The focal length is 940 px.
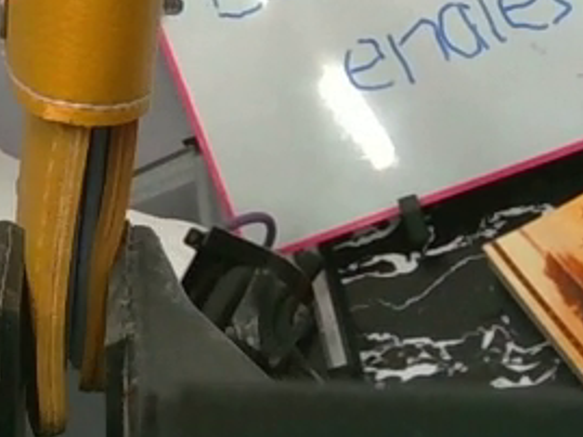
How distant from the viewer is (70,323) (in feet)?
0.42

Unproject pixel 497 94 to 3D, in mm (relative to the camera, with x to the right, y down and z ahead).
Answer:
(132, -83, 645)

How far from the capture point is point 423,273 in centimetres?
65.4

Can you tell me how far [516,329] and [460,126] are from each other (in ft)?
0.46

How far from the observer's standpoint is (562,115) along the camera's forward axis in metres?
0.64

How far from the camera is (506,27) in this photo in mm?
639

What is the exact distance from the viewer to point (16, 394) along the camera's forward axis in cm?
10.5

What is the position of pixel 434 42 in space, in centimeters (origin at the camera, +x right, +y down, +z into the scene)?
(9.3, -11.9, 64.7)

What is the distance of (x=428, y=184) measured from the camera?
660mm

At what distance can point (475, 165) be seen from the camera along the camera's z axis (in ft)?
2.14

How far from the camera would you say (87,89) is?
118 millimetres

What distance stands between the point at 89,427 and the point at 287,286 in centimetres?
23.2

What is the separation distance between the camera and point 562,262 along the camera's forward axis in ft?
1.94

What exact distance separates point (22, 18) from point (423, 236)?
0.55m

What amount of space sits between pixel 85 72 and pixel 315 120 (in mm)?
553

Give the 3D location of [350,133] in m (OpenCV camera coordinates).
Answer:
(0.038, -0.060, 0.664)
